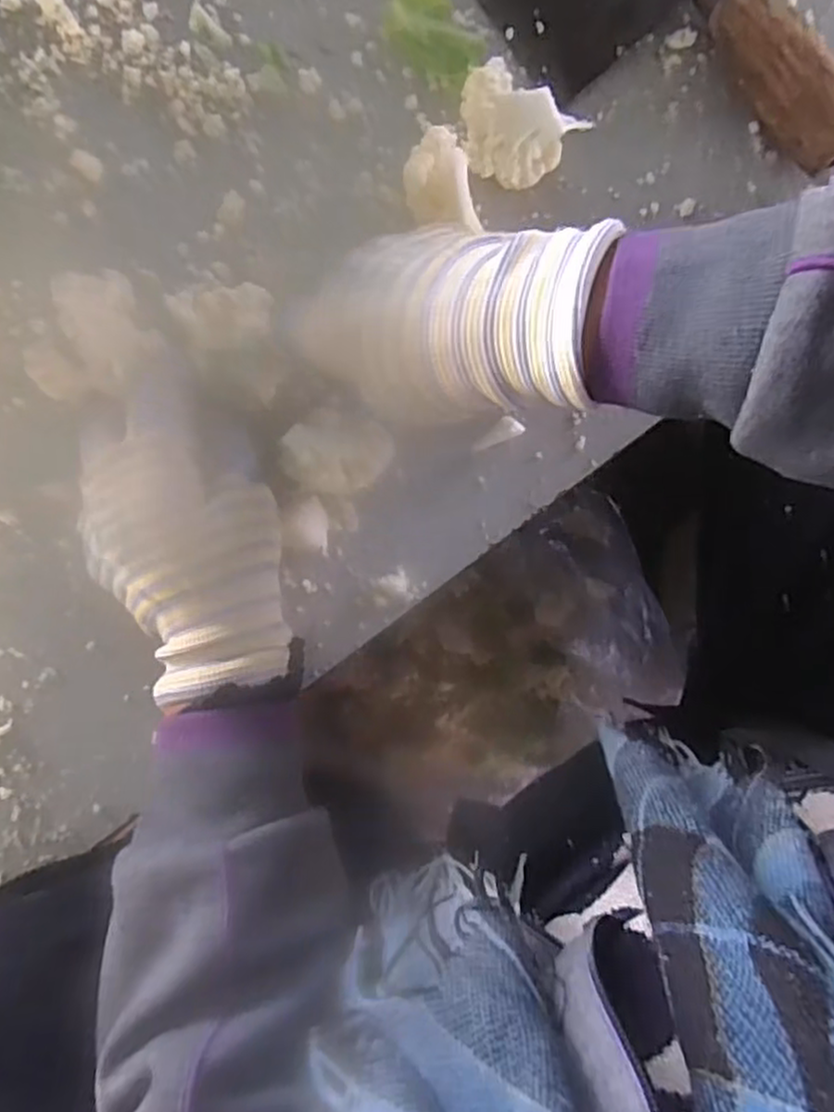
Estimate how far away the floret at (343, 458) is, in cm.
31.8
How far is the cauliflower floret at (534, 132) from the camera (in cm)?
30.7
